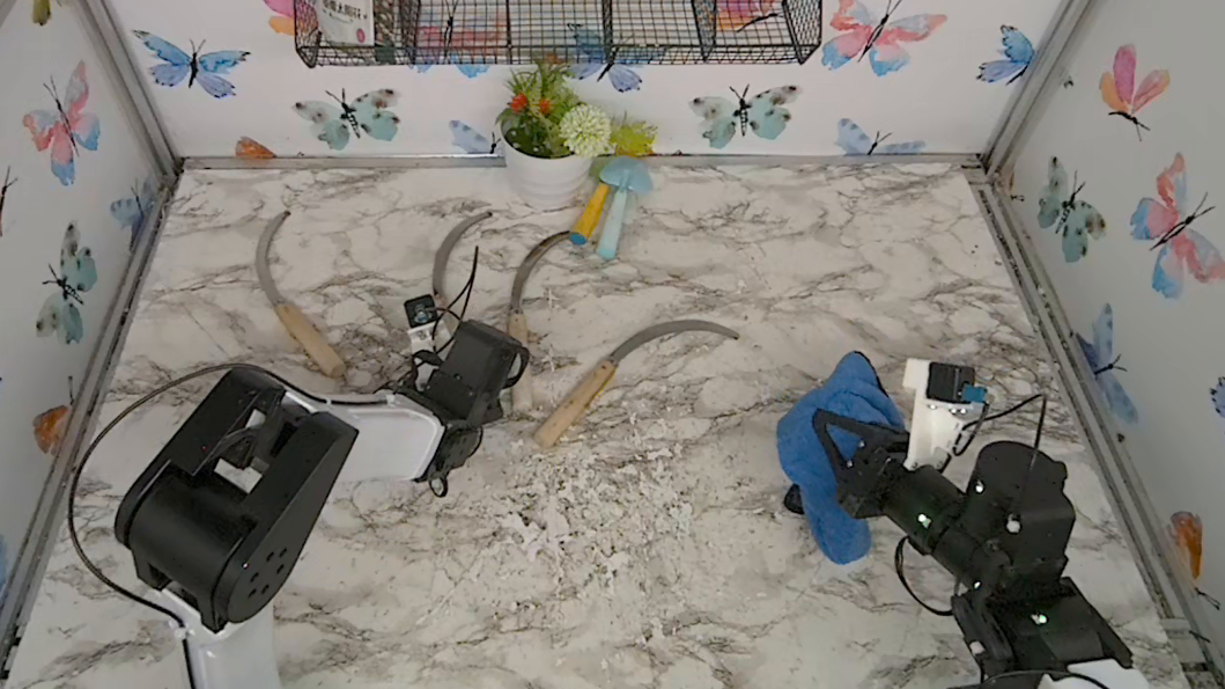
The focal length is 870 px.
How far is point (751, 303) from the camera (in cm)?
108.4
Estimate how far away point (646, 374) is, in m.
1.016
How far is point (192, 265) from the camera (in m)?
1.122
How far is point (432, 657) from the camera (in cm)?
82.4
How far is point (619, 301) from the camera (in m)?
1.087
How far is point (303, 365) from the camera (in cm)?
102.6
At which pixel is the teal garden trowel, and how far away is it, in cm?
(626, 173), 119.1 cm
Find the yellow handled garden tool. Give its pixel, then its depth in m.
(591, 211), 1.152 m
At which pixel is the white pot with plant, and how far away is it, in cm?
(552, 140), 107.5 cm
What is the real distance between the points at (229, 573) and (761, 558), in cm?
57.8
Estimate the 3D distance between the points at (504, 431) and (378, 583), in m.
0.205
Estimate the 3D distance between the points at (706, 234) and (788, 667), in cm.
52.9
